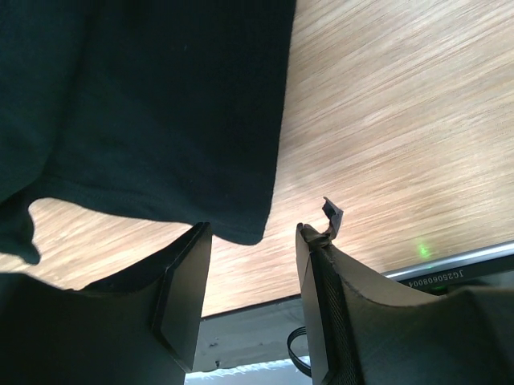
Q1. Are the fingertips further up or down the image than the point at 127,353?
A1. Up.

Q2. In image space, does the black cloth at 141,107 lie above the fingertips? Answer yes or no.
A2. Yes.

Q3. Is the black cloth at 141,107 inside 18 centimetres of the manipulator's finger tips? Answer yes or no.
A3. Yes.

